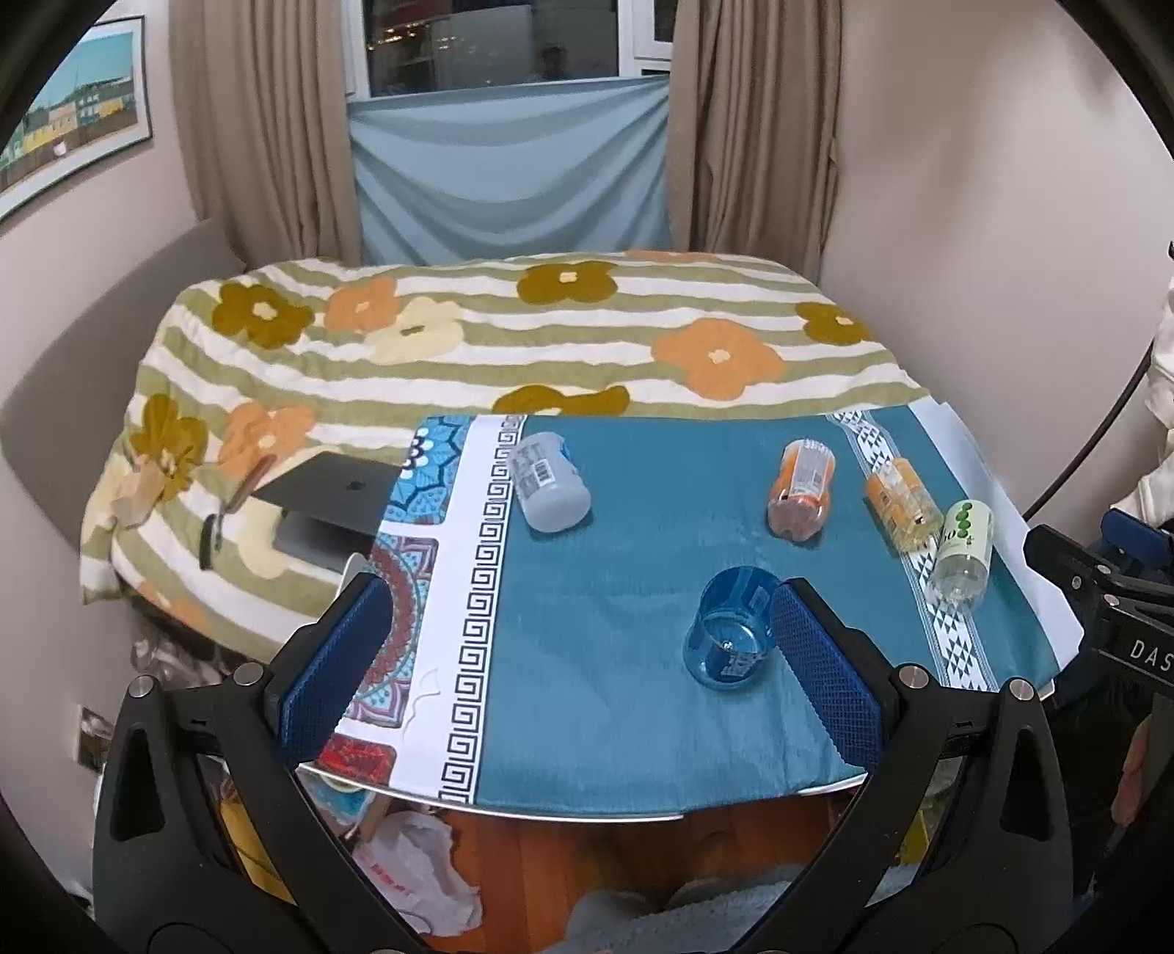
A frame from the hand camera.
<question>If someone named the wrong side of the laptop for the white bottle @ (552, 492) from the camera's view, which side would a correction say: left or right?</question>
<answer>right</answer>
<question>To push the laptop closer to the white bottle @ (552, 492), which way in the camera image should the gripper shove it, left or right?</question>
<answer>right</answer>
